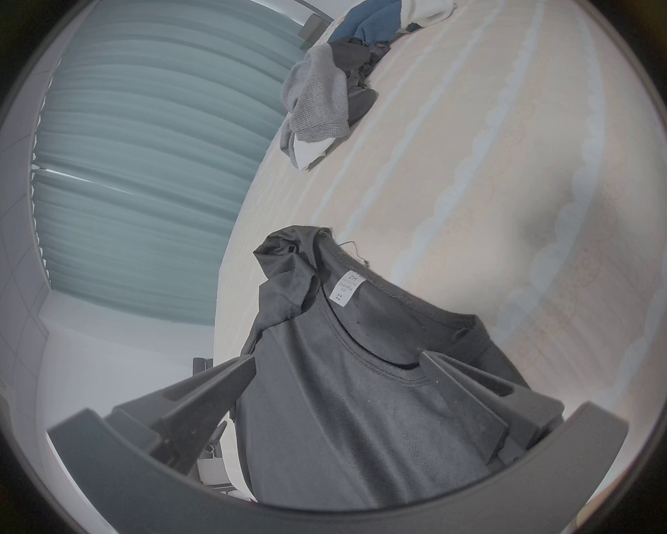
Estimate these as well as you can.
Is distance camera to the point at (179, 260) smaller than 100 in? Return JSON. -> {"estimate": true}
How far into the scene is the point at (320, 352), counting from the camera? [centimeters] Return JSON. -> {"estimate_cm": 17.3}
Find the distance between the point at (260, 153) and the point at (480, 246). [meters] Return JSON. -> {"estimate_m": 1.536}
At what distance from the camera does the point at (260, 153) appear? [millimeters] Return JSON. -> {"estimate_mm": 1188}
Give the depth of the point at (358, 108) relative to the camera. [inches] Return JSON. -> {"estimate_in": 8.1}
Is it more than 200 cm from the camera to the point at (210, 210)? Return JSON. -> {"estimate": false}
